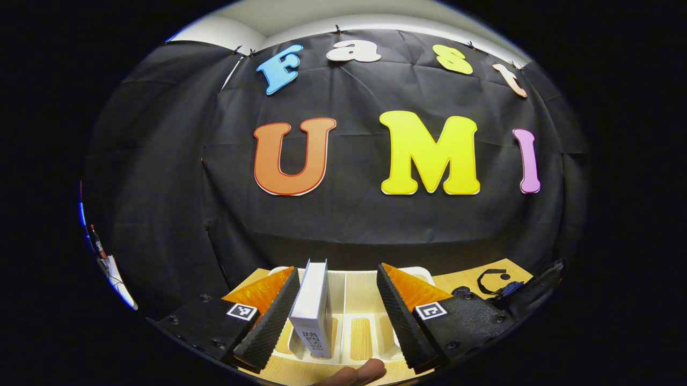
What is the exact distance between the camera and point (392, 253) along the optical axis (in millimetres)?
485

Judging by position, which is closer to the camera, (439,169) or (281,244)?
(439,169)

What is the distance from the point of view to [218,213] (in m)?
0.556

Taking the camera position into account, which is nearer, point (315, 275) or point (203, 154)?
point (315, 275)

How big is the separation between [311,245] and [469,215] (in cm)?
53.5

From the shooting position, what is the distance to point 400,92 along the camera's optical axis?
452 millimetres

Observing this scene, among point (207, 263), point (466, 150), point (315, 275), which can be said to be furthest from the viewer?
point (207, 263)

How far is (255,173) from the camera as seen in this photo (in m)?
0.527

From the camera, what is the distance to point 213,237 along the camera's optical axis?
547 mm

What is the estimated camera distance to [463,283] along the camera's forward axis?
406mm

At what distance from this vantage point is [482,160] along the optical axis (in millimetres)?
419

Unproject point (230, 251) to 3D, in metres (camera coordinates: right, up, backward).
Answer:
(-0.476, -0.273, -0.570)

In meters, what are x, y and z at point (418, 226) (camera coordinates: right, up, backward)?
(0.233, -0.108, -0.473)

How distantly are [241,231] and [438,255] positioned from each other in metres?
0.721

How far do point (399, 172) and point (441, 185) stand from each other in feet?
0.476

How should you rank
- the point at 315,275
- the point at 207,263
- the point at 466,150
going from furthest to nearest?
the point at 207,263 → the point at 466,150 → the point at 315,275

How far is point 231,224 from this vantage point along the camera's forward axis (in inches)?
22.35

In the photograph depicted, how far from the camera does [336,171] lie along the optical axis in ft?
1.665

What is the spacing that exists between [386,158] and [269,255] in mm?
553

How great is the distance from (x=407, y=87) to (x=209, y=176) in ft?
2.730

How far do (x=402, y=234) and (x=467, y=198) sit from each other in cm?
26.0

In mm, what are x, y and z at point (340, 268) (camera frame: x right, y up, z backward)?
(-8, -277, -515)
